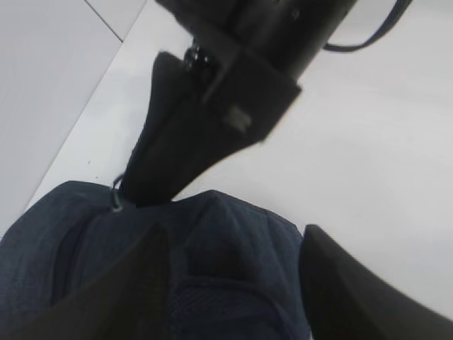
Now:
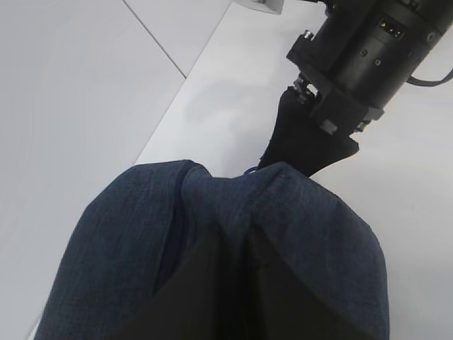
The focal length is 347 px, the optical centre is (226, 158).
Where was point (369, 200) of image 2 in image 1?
[296, 163]
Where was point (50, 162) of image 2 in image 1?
out of view
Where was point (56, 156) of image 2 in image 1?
out of view
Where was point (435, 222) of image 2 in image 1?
[349, 182]
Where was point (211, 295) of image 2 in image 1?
on the gripper
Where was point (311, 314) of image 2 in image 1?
on the gripper
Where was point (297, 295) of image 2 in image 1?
on the gripper
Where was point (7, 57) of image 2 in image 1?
out of view
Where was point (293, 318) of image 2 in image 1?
on the gripper
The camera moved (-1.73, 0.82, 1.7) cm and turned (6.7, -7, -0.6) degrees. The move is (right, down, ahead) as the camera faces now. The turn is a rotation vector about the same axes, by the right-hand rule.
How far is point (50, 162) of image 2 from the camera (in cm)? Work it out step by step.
Match in image 1: out of view, so can't triangulate
Estimated depth ≈ 38.8 cm
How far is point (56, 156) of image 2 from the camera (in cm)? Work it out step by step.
Match in image 1: out of view, so can't triangulate
Estimated depth ≈ 39.2 cm
